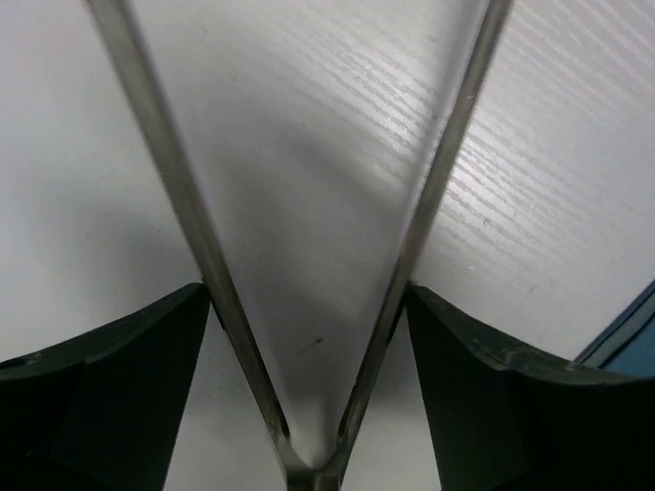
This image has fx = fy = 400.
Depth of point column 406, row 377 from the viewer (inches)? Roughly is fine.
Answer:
6 inches
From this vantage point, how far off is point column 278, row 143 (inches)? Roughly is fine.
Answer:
6 inches
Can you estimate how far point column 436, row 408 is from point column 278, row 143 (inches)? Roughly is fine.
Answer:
4 inches
